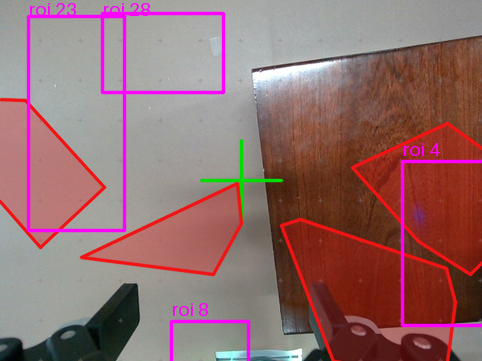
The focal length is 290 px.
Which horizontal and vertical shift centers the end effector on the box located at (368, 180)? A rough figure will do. right by 16 centimetres / up by 5 centimetres
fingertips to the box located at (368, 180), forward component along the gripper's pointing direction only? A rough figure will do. 18 centimetres
